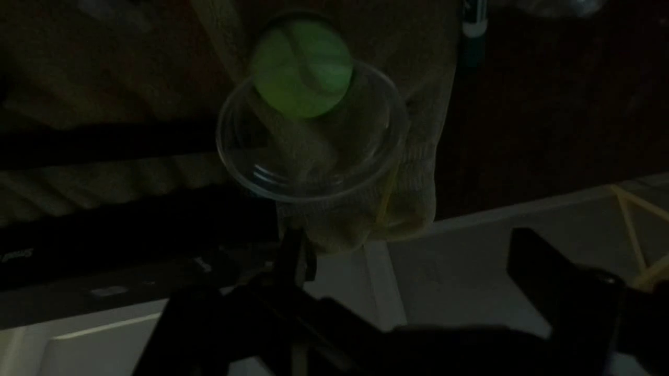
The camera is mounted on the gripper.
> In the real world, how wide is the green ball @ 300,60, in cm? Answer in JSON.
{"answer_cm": 5.7}
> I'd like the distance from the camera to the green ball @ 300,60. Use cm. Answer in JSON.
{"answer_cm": 21.2}
